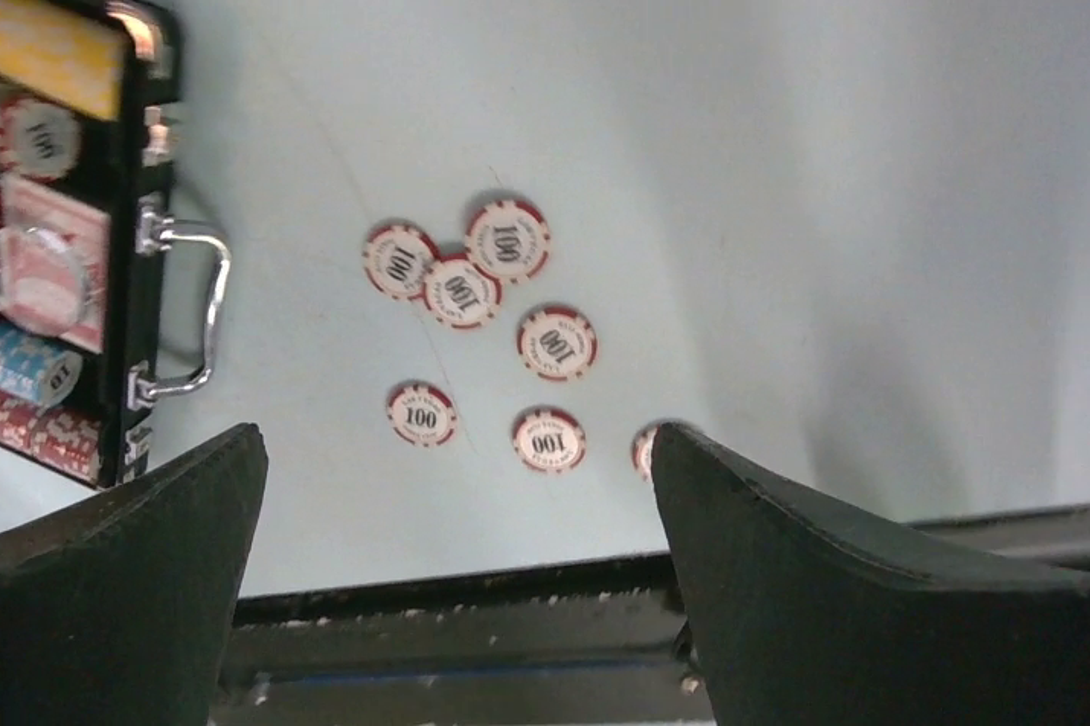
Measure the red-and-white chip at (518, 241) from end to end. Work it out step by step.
Real span ≈ 3.9 cm
Edge pixels: (467, 241), (549, 241)
Apparent span = 549 − 467 = 82 px
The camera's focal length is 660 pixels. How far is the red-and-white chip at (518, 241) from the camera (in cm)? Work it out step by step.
Depth = focal length × real span ÷ apparent span = 660 × 3.9 ÷ 82 = 31.4 cm
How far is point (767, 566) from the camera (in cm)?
9.3
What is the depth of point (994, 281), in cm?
27.1
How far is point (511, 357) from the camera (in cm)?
34.5
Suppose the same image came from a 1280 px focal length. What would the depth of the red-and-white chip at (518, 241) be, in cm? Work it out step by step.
Depth = focal length × real span ÷ apparent span = 1280 × 3.9 ÷ 82 = 60.9 cm
